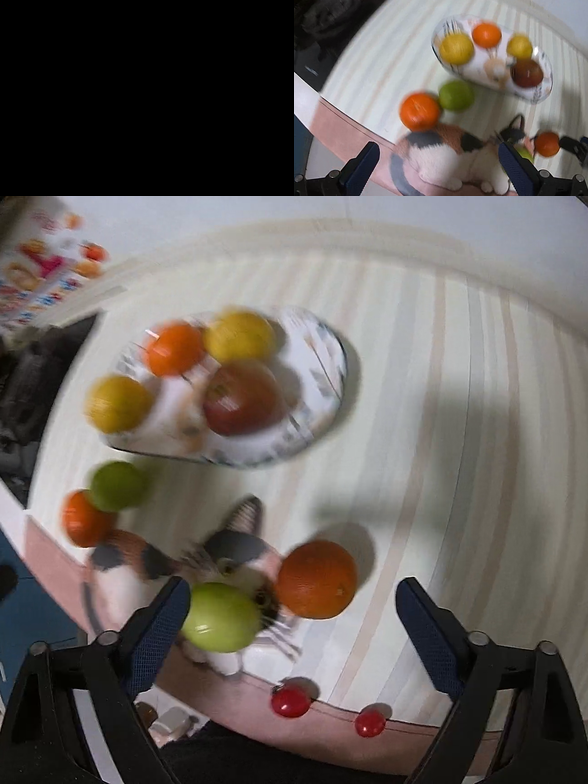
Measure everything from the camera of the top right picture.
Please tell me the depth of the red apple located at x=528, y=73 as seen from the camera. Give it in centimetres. 22.1 cm
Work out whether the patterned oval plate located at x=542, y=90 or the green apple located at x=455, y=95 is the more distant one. the patterned oval plate
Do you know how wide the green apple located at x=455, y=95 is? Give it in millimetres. 59 mm
